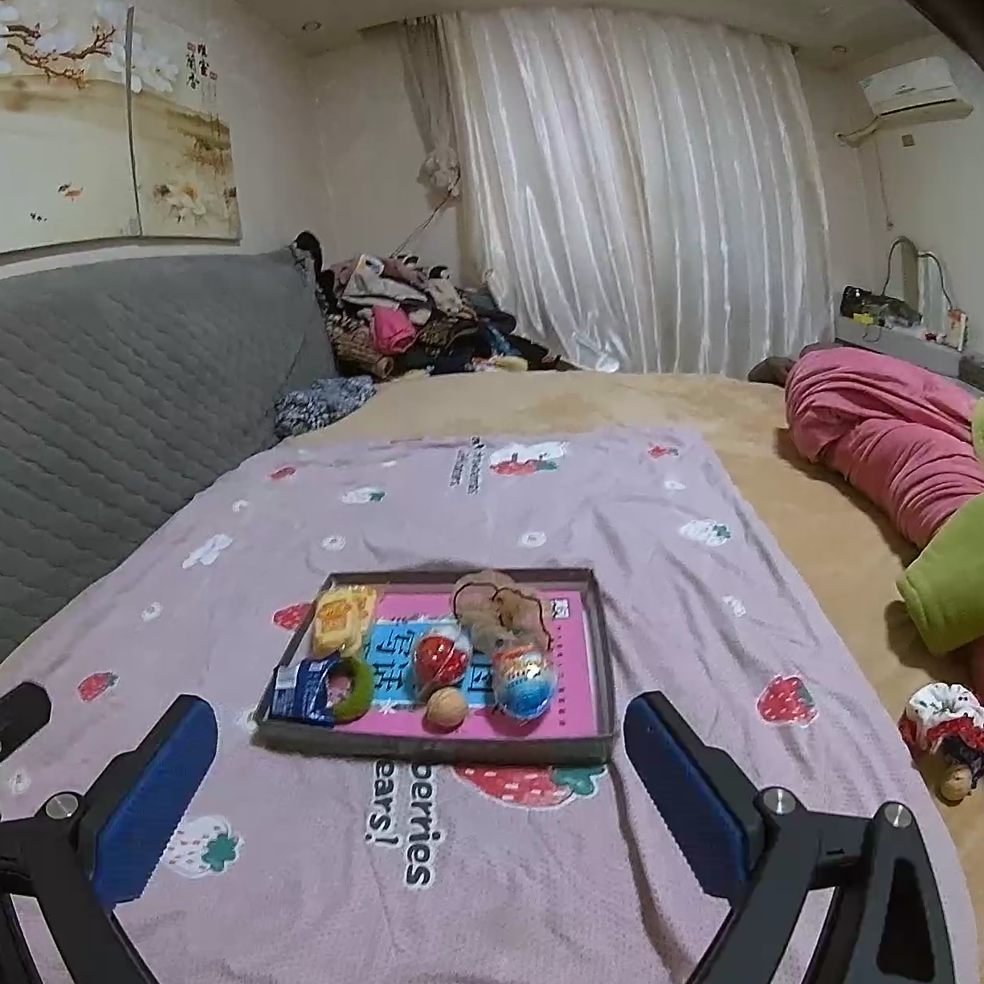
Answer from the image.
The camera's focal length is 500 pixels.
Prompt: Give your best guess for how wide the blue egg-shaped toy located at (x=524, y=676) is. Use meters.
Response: 0.052 meters.

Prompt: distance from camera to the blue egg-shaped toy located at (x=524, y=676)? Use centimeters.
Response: 37.9 centimeters.

